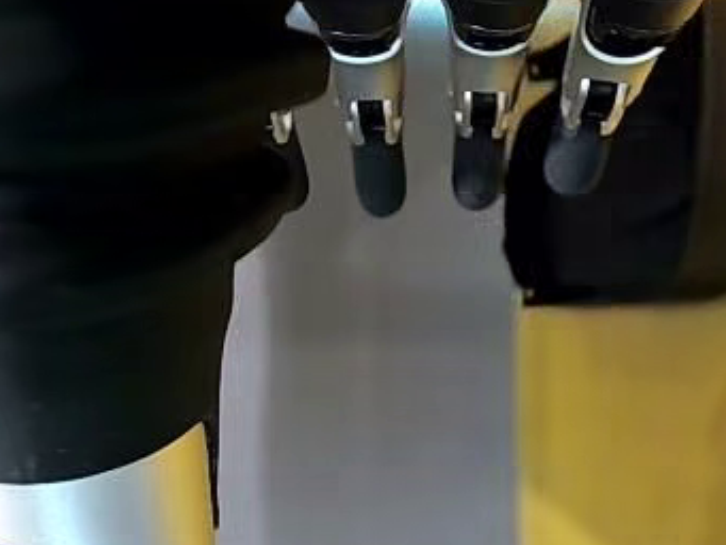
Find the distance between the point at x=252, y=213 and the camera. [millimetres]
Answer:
65 mm.
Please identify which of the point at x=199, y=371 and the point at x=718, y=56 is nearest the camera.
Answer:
The point at x=199, y=371.
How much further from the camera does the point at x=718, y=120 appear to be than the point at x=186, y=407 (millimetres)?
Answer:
164 mm.
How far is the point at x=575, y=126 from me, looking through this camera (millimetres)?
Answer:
159 mm.
